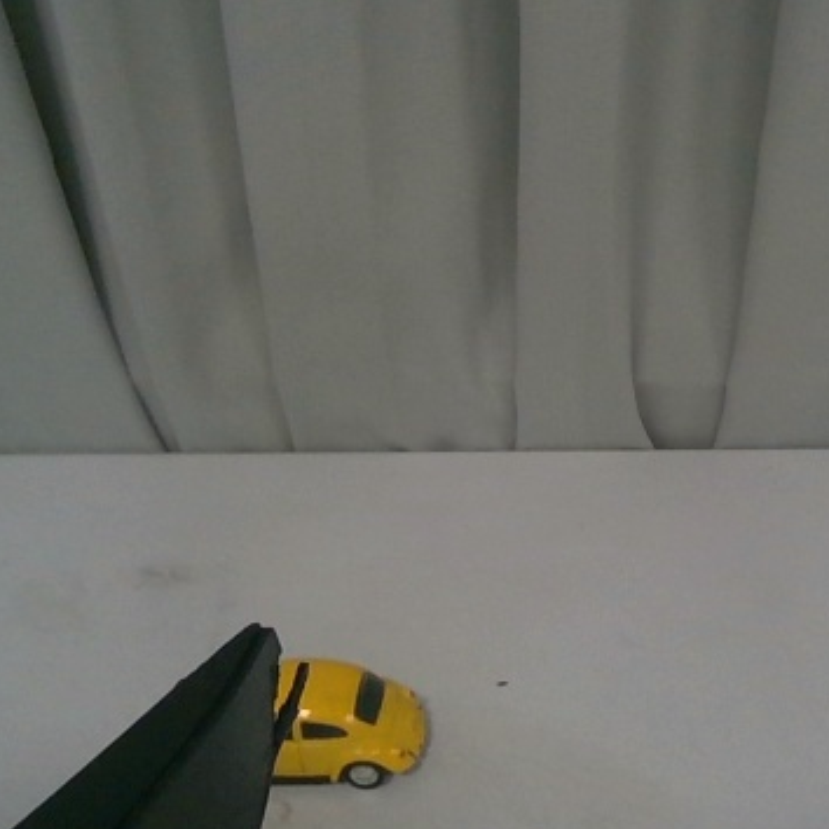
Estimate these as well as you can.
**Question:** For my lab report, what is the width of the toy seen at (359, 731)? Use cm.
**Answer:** 5.5

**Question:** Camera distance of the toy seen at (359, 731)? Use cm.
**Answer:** 35.6

